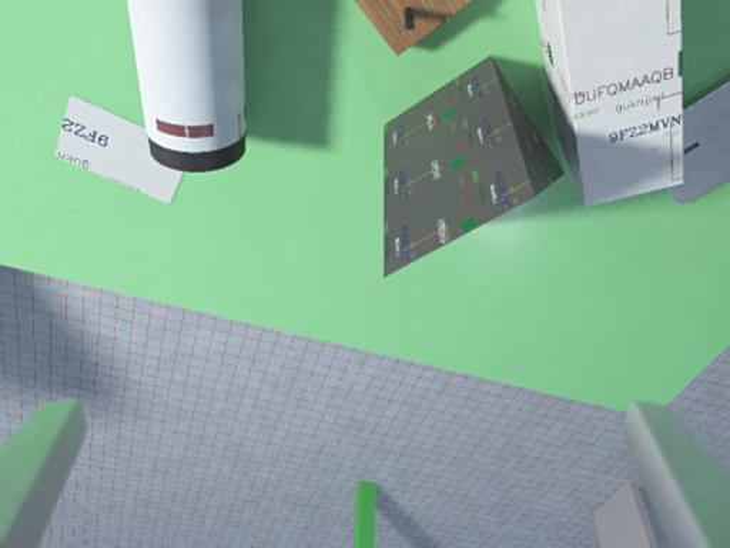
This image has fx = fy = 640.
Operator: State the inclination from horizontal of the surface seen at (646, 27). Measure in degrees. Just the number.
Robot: 0
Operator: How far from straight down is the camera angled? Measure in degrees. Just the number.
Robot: 41
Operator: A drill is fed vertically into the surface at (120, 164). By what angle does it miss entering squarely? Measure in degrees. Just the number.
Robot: 0
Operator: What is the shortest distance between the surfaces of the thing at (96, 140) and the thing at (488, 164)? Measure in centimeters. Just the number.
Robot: 14.0
